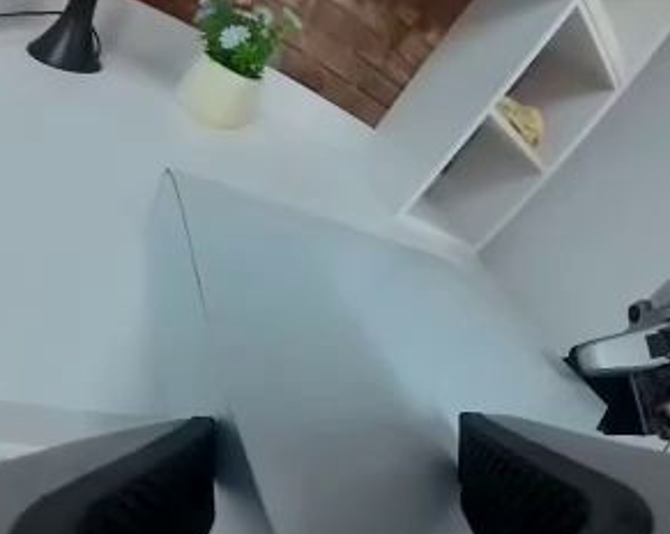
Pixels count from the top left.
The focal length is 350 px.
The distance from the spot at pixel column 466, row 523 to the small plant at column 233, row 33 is 479mm.
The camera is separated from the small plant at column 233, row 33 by 362mm.
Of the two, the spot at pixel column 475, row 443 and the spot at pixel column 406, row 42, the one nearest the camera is the spot at pixel column 475, row 443.
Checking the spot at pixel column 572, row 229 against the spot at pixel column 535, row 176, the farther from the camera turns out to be the spot at pixel column 572, row 229.
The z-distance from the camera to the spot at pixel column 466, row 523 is 83mm.
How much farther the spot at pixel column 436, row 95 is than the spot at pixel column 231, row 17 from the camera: 241mm.
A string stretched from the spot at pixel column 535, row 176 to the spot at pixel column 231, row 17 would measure 676mm.
